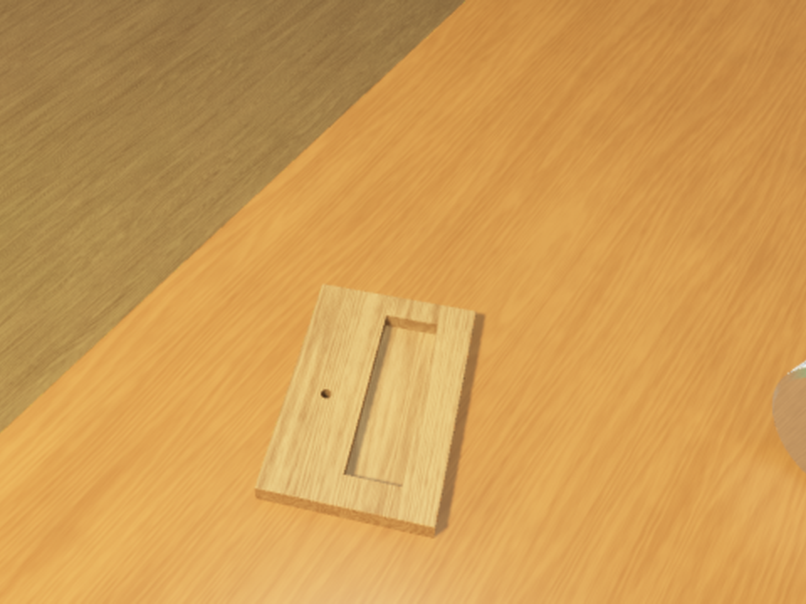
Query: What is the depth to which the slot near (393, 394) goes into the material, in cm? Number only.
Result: 1.1
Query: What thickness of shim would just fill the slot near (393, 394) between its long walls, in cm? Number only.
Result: 3.4
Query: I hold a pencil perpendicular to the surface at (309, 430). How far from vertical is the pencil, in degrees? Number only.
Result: 0
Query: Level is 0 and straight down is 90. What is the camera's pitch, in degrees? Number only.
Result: 50
